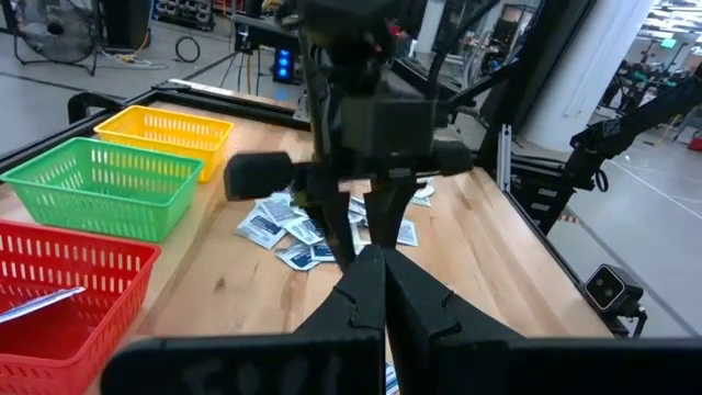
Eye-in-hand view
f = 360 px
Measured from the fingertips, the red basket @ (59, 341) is 11.2 in away.
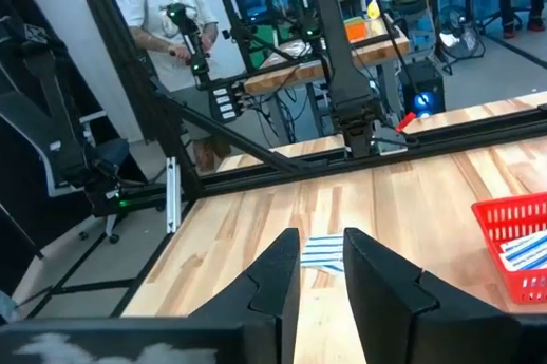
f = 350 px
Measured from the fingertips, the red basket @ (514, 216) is 14.7 in away.
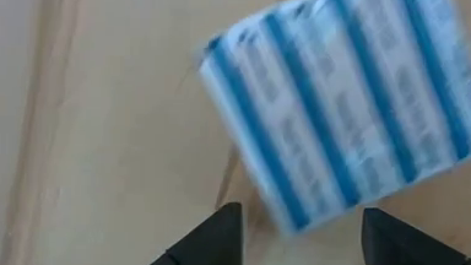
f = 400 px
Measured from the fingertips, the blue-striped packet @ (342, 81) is 1.6 in away.
